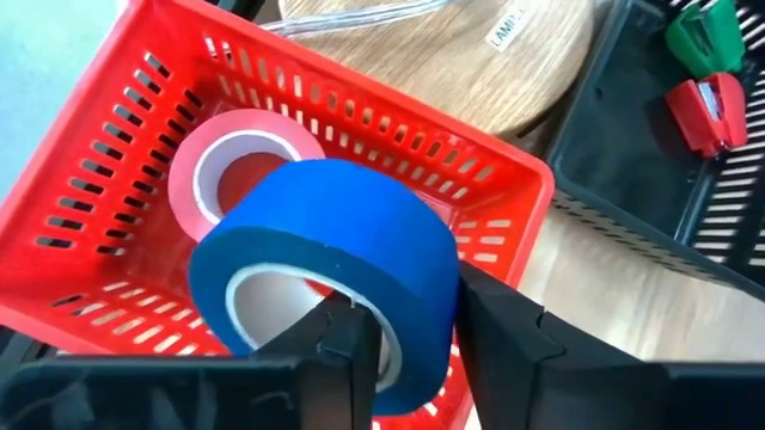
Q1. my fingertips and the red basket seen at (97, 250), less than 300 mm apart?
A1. Yes.

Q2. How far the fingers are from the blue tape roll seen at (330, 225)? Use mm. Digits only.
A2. 44

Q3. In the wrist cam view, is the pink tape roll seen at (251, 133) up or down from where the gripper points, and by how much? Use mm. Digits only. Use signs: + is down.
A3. -35

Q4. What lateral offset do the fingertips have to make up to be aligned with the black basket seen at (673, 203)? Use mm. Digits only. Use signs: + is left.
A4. -136

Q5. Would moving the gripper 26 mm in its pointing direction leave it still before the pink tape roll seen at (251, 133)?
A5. Yes.

